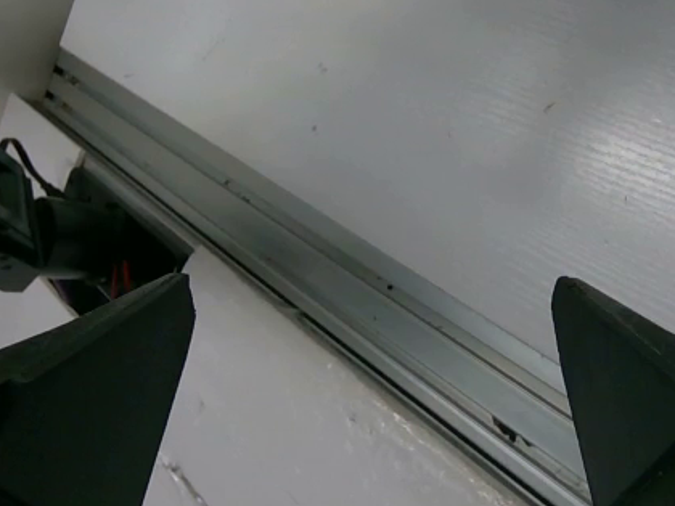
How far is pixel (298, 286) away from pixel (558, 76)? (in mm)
roughly 212 millimeters

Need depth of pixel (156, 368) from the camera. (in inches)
roughly 5.2 inches

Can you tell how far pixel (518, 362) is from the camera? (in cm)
roughly 30.8 centimeters

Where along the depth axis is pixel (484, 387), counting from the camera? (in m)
roughly 0.321 meters

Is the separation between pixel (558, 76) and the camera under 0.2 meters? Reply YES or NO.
NO

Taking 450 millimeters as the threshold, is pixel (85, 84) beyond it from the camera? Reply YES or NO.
YES

